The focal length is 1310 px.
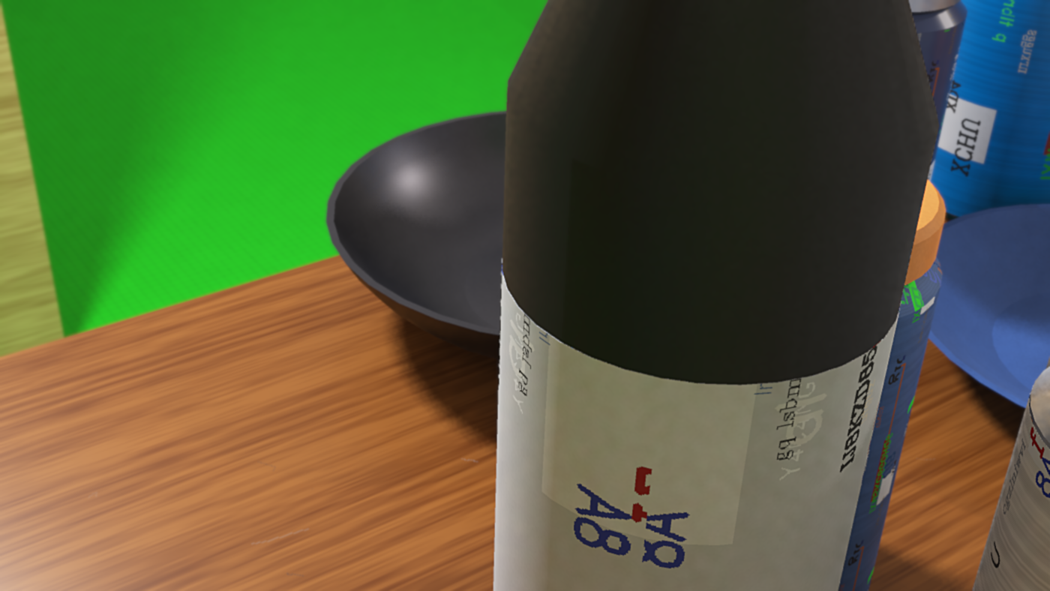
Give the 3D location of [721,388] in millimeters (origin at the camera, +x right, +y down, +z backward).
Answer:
(33, 16, -220)

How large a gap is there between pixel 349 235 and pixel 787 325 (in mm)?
303

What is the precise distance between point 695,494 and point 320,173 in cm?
218.2

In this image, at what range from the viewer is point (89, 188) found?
2.287 m

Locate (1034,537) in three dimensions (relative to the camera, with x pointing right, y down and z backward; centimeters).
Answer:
(9.7, 4.6, -24.9)

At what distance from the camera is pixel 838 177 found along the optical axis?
0.203 metres

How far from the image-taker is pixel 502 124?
57.3cm

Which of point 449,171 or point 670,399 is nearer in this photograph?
point 670,399

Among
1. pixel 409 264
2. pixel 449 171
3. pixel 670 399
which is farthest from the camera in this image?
pixel 449 171

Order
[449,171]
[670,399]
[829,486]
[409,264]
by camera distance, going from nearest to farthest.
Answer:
[670,399], [829,486], [409,264], [449,171]

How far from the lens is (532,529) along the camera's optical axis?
0.846 ft

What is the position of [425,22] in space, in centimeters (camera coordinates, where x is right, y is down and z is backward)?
(-23.0, -63.0, -302.0)

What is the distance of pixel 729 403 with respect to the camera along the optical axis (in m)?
0.222

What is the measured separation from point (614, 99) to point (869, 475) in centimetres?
17.3

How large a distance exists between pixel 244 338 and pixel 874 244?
12.67 inches

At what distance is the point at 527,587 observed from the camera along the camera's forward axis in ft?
0.875

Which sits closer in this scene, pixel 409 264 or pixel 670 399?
pixel 670 399

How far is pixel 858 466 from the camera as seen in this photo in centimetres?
25.0

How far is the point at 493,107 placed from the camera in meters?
2.631

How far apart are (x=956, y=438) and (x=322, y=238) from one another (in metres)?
1.786

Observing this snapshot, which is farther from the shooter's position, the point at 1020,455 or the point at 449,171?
the point at 449,171

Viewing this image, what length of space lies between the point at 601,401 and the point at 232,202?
82.90 inches

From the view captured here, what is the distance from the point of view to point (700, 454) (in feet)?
0.748
